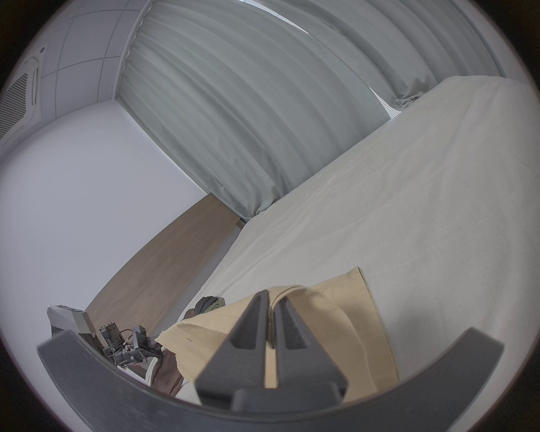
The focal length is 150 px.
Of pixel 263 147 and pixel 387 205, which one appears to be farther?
pixel 263 147

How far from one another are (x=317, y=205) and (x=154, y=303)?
105.7cm

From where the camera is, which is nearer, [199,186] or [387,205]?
[387,205]

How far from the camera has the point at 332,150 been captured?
857 mm

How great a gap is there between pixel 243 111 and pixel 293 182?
0.620 meters

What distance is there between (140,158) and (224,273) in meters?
1.365

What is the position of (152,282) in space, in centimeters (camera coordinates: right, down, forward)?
(-73.7, 41.6, 71.8)

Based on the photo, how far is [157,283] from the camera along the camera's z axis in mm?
734

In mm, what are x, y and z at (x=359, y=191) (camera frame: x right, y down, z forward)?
(263, -72, 380)

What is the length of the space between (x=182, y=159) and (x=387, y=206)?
1530 millimetres

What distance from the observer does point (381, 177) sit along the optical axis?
33.8 centimetres

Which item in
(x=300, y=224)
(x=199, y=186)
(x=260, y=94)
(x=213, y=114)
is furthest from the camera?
(x=199, y=186)

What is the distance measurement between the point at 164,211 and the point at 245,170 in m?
0.753

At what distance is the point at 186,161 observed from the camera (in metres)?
1.222

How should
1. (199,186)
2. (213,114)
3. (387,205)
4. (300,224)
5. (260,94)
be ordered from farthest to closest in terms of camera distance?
(199,186) > (213,114) > (260,94) > (300,224) > (387,205)

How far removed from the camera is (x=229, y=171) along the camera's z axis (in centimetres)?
121.1

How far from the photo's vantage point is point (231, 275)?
64.7 cm

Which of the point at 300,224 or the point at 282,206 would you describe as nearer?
the point at 300,224

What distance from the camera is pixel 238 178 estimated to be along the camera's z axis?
1214 mm

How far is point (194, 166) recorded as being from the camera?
1.246m

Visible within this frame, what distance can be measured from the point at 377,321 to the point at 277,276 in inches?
11.05

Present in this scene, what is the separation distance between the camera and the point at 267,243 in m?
0.635

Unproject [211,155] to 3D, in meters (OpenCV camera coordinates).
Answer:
(-0.499, -0.529, 1.164)
